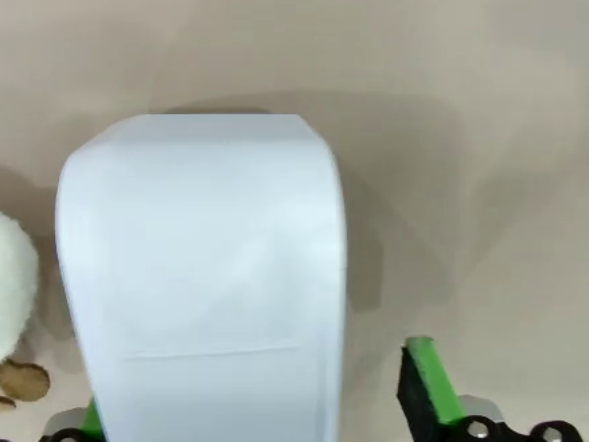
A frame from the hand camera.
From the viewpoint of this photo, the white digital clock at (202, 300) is 7.9 cm away.
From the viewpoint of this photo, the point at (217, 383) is 8.2 cm away.
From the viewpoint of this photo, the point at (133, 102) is 13.2 cm away.
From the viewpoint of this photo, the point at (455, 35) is 13.4 cm away.
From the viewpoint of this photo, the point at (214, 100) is 13.4 cm away.
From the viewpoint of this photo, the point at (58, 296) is 15.0 cm away.
